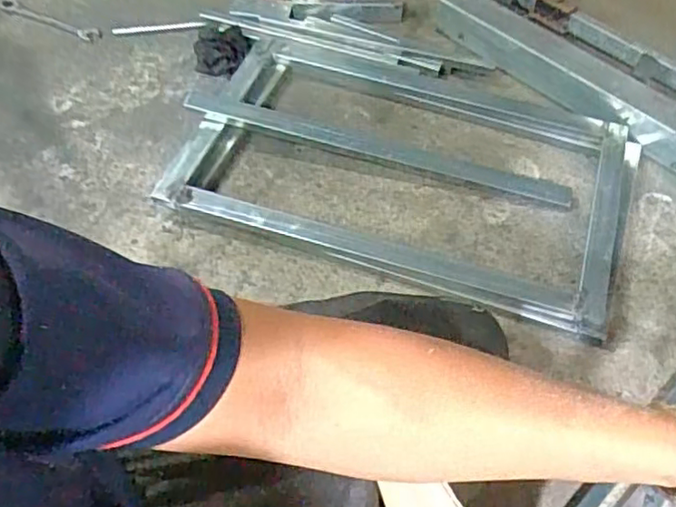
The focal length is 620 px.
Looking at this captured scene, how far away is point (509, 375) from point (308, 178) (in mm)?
709

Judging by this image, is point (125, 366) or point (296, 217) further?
point (296, 217)

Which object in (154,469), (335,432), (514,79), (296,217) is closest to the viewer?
(335,432)

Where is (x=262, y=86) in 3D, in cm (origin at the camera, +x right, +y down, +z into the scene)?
(-12.6, -29.2, 111.7)

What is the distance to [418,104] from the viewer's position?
1066 millimetres

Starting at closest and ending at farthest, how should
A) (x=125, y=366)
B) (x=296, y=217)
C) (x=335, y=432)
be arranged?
(x=125, y=366) → (x=335, y=432) → (x=296, y=217)

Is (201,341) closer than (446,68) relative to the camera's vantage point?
Yes

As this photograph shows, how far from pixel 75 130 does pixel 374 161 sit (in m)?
0.50

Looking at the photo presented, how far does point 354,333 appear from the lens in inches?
13.50

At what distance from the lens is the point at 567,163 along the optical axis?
0.97 meters

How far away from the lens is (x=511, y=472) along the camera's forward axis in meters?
0.34

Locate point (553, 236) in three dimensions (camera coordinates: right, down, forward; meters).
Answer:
(0.325, -0.026, 0.903)

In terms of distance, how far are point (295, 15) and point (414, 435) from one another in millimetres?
1012

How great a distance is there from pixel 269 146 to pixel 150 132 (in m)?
0.20

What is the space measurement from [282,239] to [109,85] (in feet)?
1.57

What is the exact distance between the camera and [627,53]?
991 millimetres

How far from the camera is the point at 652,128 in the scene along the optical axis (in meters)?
0.93

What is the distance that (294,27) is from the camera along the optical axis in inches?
45.91

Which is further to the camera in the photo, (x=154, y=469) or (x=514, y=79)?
(x=514, y=79)

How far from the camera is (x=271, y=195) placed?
1.00 m

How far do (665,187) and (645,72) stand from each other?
20.0 cm

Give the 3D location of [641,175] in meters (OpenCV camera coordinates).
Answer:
(0.488, -0.126, 0.948)

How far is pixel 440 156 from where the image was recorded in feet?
3.28
